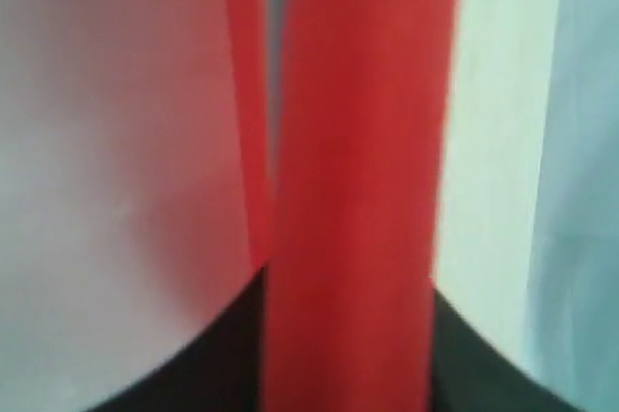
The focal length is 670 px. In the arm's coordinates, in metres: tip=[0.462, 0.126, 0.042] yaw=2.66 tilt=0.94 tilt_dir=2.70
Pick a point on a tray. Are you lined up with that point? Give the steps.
Tray: pixel (44, 105)
Where the gripper would land if lowered straight down: (127, 228)
Offset right in the image ≈ -0.017 m
Offset up in the image ≈ 0.033 m
Image right, in the arm's axes = (cos(yaw), sin(yaw)) = (cos(2.66), sin(2.66)) = (-0.886, 0.463)
Image up, in the arm's axes = (-sin(yaw), cos(yaw)) = (-0.463, -0.886)
Move = offset right × image right + offset up × image up = -0.017 × (-0.886, 0.463) + 0.033 × (-0.463, -0.886) = (0.000, -0.037) m
Goal = tip + move = (0.462, 0.126) + (0.000, -0.037) = (0.462, 0.089) m
Length of the move = √(0.000² + (-0.037)²) = 0.037 m
Lined up (within 0.02 m)? 0.037 ≥ 0.02, so no
